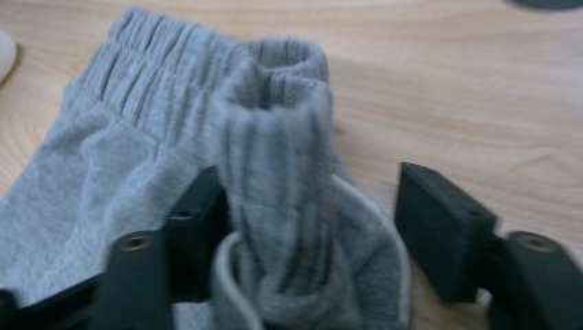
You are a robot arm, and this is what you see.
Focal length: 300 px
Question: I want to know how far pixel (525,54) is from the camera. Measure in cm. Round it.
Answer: 12 centimeters

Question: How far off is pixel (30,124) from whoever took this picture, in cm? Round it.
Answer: 20 centimeters

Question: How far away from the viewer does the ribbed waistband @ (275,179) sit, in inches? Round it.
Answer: 3 inches

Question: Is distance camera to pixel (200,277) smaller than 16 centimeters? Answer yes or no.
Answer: Yes

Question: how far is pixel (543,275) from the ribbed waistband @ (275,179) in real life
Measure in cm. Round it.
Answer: 6 centimeters

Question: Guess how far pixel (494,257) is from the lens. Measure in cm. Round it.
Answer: 7 centimeters

